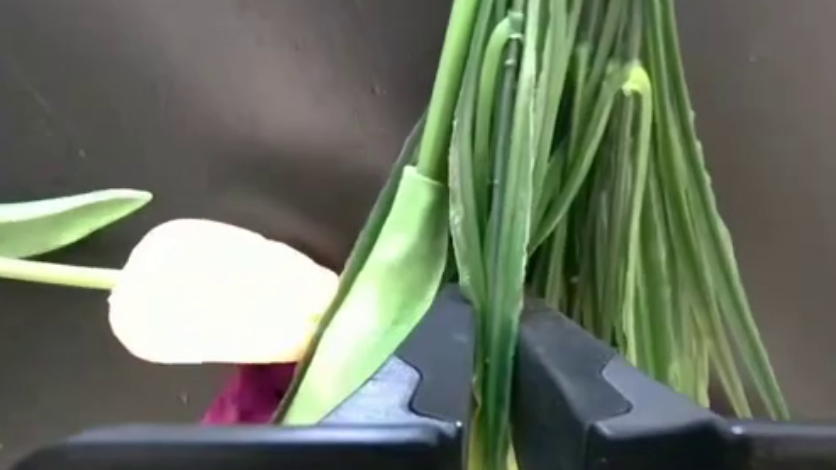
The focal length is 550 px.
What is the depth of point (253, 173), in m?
0.13
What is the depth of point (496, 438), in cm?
9.1
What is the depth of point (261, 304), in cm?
11.6
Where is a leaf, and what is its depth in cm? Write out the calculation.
Position in the image: (14, 229)
Edges: (25, 203), (30, 256)
Apparent size = sqrt((30 - 25)^2 + (256 - 203)^2) = 53 px
Physical size ≈ 1.3 cm
Depth = focal length * physical size / apparent size = 550 * 1.3 / 53 = 13.5 cm
